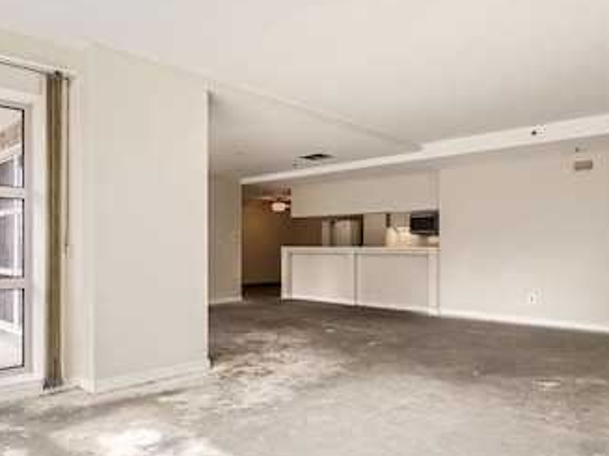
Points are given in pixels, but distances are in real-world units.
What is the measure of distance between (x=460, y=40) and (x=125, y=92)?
2.63 metres

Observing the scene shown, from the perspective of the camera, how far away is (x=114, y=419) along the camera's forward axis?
306cm

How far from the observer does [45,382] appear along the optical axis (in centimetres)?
349

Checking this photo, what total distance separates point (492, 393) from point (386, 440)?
1.43 m

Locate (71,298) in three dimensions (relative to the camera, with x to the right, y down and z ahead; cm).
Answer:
(-186, 56, 367)

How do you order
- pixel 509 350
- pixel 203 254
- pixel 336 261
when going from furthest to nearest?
pixel 336 261
pixel 509 350
pixel 203 254

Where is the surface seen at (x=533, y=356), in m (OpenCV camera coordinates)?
(2.31, 1.34, 5.49)

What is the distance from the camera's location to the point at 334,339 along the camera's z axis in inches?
243

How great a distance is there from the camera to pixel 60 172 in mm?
3635

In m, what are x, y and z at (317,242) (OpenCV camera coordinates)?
(0.27, 0.44, 14.65)

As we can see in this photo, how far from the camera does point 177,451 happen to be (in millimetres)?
2646

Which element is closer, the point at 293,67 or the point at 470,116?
the point at 293,67

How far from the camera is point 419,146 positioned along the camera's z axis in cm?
778

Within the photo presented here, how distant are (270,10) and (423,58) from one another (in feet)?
5.21

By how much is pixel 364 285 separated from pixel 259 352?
15.5 feet

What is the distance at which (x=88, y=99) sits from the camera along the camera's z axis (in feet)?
12.0

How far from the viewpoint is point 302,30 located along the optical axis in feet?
12.0

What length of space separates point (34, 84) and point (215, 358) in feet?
9.86

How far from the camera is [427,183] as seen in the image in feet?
30.3

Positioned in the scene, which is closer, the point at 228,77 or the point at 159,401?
the point at 159,401

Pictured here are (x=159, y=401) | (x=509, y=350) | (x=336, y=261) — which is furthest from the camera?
(x=336, y=261)

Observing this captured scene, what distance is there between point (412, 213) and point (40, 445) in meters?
8.37

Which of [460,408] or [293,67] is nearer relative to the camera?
[460,408]
